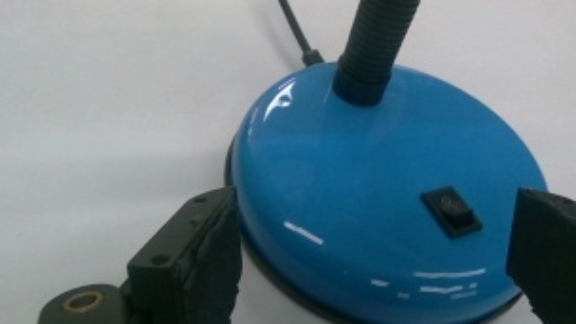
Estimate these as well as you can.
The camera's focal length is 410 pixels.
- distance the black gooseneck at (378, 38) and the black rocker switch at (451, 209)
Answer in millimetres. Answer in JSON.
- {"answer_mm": 73}
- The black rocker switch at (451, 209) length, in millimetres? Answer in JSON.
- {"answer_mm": 20}
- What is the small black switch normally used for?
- It is normally used to turn the device on and off.
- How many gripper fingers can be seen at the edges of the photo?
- Two gripper fingers can be seen.
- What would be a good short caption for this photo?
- Glossy blue round base on a white surface
